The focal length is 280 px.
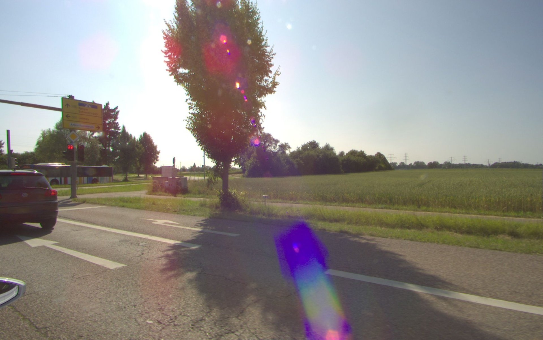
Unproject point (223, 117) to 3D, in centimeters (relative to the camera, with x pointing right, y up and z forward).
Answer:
(-225, 259, 1296)

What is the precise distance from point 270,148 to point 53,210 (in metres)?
45.6

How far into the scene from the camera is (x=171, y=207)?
13030 mm

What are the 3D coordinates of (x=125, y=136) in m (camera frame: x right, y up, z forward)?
(-34.09, 8.74, 64.81)

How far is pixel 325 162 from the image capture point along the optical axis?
64.4 meters

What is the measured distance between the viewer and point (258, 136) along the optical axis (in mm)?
14154

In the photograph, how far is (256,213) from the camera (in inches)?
472

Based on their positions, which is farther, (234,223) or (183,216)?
(183,216)

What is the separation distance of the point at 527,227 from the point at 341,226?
5005 mm

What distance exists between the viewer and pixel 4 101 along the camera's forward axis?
16.4m

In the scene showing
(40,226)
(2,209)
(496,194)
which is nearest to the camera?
(2,209)

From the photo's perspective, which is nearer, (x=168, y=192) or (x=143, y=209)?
(x=143, y=209)

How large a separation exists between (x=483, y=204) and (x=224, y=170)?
11.8 meters

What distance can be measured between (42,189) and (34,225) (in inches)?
66.8

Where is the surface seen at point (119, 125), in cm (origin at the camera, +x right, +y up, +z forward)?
(-3876, 1205, 7065)

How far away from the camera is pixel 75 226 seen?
27.8 feet

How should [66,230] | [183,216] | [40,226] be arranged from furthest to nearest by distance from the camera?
[183,216] > [40,226] > [66,230]

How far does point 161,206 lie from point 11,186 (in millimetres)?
6858

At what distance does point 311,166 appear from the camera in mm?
61130

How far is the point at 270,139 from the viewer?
58036 mm

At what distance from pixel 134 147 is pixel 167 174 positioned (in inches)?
1723

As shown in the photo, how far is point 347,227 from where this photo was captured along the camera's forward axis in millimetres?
8754

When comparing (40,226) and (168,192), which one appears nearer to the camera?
(40,226)
